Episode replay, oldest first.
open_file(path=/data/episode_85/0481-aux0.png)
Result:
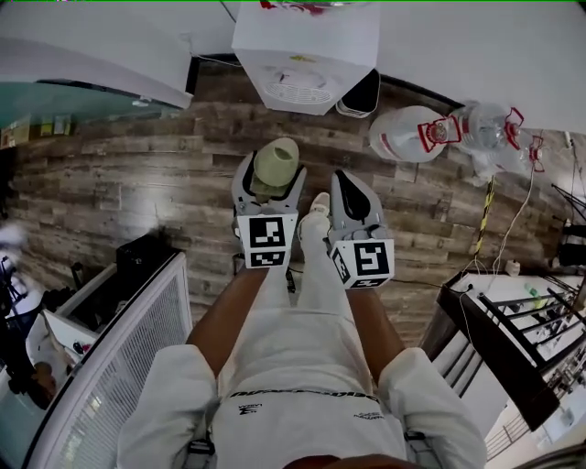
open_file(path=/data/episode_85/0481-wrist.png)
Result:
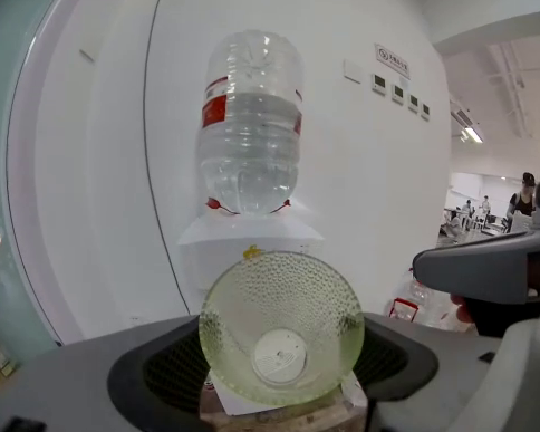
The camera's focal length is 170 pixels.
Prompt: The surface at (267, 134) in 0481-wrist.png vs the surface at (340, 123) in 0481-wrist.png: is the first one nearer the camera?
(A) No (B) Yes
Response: (B)

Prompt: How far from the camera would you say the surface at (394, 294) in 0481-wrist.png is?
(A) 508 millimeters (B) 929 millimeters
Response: (B)

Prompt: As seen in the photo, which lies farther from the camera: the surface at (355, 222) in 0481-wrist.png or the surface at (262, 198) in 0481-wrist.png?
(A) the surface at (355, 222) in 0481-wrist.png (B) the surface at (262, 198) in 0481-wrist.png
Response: (A)

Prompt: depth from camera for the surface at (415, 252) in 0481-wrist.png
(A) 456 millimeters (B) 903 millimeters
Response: (B)

